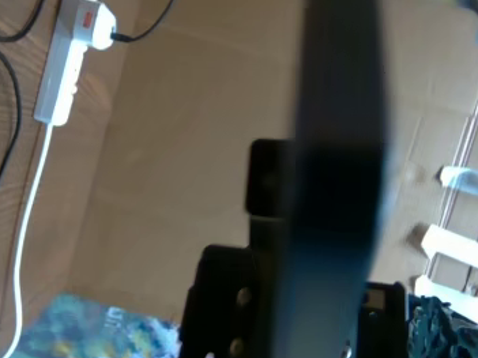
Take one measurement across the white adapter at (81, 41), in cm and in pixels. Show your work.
Actual size: about 6.0 cm
Opposite edges: (53, 35), (105, 47)
Apparent size = sqrt((105 - 53)^2 + (47 - 35)^2) = 53 px
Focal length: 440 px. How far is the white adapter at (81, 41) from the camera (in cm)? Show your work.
Distance from the camera = focal length * actual size / apparent size = 440 * 6.0 / 53 = 49.8 cm
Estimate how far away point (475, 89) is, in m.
0.942
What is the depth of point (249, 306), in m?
0.204
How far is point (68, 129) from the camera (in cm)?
66.6
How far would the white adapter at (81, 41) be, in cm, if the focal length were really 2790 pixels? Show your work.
Distance from the camera = focal length * actual size / apparent size = 2790 * 6.0 / 53 = 315.8 cm
